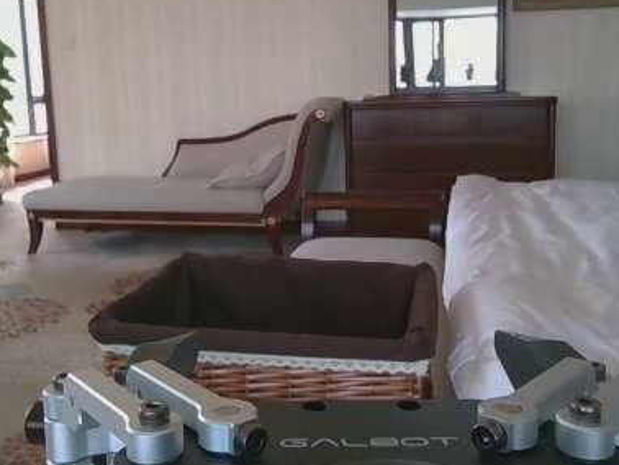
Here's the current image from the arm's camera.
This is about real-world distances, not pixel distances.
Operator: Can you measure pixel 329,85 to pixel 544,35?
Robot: 4.3 feet
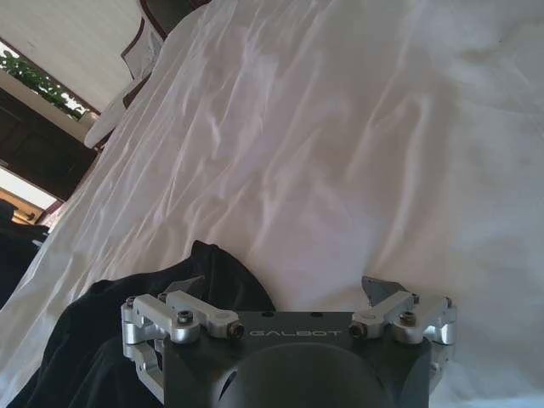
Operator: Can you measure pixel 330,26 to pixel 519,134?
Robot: 1.0 feet
